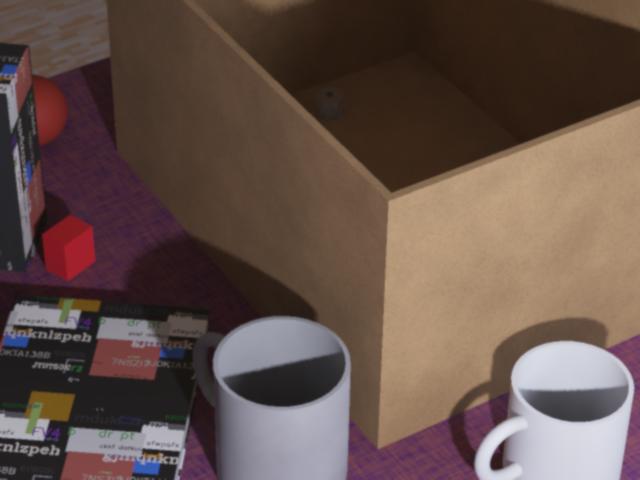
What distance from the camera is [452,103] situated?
1642mm

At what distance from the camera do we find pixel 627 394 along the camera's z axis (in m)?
1.270

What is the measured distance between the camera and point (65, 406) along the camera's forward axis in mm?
1329

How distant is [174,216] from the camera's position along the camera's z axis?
1521mm

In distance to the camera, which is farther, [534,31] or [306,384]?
[534,31]

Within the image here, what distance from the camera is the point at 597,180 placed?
1289 millimetres

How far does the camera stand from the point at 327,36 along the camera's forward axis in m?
1.634

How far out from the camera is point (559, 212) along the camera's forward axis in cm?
128.6

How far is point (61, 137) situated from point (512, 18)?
0.389 m

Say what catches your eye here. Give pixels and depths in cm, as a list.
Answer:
- block (68, 247): 144.3 cm

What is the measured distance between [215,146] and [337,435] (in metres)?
0.260

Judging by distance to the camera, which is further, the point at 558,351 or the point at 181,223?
the point at 181,223

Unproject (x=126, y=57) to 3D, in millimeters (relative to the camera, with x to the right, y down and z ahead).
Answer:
(-152, -143, 1497)

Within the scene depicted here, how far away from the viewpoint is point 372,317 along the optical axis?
4.143 ft

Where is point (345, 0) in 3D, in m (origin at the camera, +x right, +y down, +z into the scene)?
(0.022, -0.204, 1.622)

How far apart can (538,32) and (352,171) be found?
360mm

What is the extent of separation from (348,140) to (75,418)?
397mm

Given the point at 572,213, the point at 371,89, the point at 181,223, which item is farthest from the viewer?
the point at 371,89
